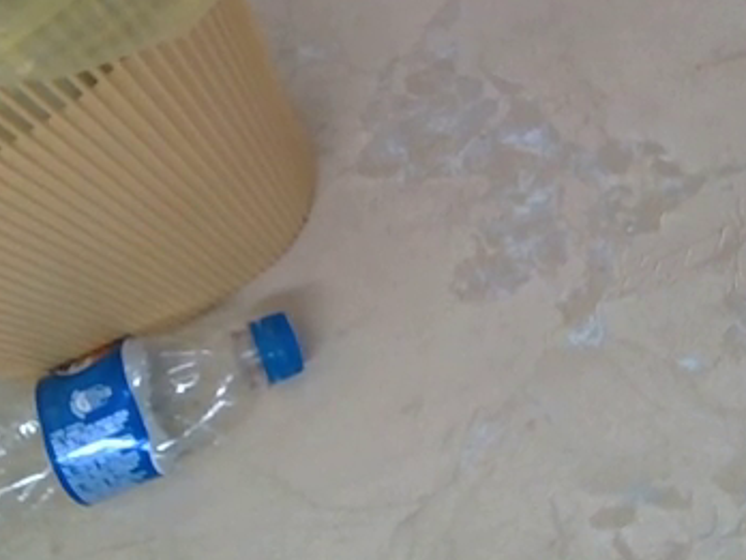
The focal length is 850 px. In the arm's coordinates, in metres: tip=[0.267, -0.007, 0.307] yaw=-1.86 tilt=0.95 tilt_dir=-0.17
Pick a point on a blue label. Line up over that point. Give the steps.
Blue label: pixel (88, 438)
Going straight down, the gripper lands at: (524, 551)
Error right in the image ≈ -0.181 m
Error up in the image ≈ 0.042 m
Image right, in the arm's axes = (cos(yaw), sin(yaw)) = (cos(-1.86), sin(-1.86)) = (-0.285, -0.958)
Image up, in the arm's axes = (-sin(yaw), cos(yaw)) = (0.958, -0.285)
Move = error right × image right + error up × image up = -0.181 × (-0.285, -0.958) + 0.042 × (0.958, -0.285) = (0.092, 0.161) m
Target = tip + move = (0.267, -0.007) + (0.092, 0.161) = (0.359, 0.154) m
Length of the move = √(0.092² + 0.161²) = 0.185 m
Lined up to begin with (within 0.02 m)? 0.185 ≥ 0.02, so no
